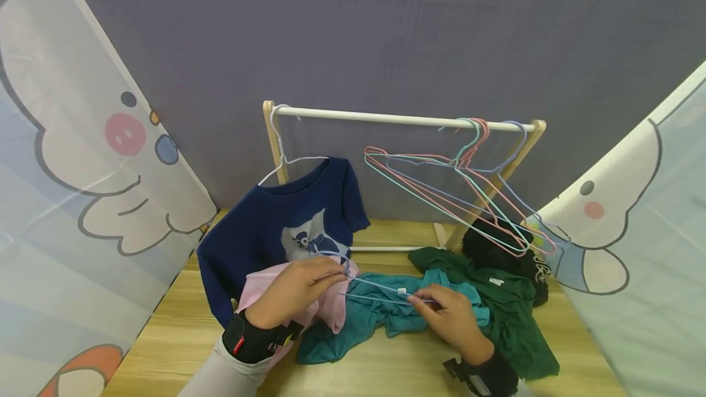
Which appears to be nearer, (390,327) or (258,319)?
(258,319)

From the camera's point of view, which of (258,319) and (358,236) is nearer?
(258,319)

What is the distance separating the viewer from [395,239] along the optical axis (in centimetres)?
76.0

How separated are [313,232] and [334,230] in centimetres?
8.2

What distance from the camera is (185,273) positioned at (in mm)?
627

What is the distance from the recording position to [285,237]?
58.8 cm

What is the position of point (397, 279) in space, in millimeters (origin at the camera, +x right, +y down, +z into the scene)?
(108, 228, 630)

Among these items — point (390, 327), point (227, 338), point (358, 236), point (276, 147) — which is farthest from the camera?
point (358, 236)

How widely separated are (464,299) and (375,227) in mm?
404

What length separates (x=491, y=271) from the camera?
641 millimetres

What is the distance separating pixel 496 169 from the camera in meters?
0.444

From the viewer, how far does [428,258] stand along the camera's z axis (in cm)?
63.8

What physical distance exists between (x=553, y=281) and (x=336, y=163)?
0.677m

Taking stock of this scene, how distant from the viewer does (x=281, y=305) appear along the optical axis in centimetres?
34.3

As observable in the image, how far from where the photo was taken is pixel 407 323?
1.798 feet

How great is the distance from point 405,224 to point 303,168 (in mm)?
380

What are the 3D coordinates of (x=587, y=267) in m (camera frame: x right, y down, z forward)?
(0.553, 0.183, 0.591)

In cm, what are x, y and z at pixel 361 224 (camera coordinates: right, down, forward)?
(2.0, 9.0, 77.2)

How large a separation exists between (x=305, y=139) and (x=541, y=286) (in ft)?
2.263

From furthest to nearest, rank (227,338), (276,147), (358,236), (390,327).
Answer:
(358,236)
(390,327)
(276,147)
(227,338)

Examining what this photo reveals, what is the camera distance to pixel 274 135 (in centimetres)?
41.4

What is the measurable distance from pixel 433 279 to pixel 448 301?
17.8 centimetres
